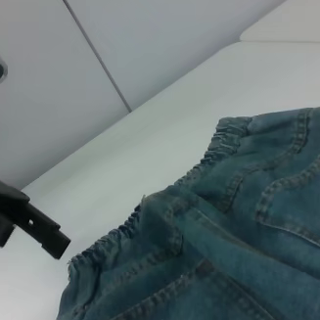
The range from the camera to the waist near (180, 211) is 496 millimetres.
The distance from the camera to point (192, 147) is 657 millimetres.
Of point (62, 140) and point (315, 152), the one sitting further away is point (62, 140).
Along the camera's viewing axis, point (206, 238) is 447 millimetres out.
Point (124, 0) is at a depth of 813 millimetres.
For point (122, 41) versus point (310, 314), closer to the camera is point (310, 314).
